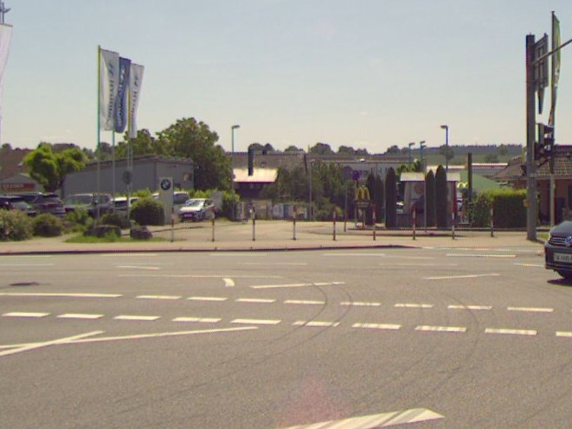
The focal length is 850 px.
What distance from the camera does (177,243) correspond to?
970 inches

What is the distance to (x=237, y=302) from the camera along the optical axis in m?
10.2

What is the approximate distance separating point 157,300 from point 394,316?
304 centimetres

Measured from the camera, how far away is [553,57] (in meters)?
37.5

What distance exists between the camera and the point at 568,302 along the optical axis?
9.84 m

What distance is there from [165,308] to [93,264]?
25.1 feet

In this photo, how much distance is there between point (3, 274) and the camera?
563 inches

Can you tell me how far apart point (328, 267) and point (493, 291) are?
14.0ft

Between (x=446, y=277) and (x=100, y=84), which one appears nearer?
(x=446, y=277)

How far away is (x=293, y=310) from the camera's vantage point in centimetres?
913

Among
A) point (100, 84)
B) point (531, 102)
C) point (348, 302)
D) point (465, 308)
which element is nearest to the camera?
point (465, 308)

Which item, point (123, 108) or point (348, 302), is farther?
point (123, 108)

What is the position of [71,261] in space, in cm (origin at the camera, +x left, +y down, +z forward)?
(430, 90, 1750)

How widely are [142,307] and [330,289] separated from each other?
2.73 metres

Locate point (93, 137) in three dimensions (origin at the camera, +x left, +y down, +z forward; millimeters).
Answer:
(8738, -3372, 39096)

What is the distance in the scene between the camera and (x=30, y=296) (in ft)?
35.3

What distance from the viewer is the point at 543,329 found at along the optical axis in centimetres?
793

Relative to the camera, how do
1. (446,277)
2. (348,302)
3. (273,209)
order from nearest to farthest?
(348,302) → (446,277) → (273,209)

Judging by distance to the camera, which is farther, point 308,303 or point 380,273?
point 380,273

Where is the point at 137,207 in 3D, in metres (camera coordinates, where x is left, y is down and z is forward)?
(7.60, -0.40, 44.37)

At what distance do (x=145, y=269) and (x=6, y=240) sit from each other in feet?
44.1

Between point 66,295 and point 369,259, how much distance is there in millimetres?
7159

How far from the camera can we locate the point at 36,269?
15.4m
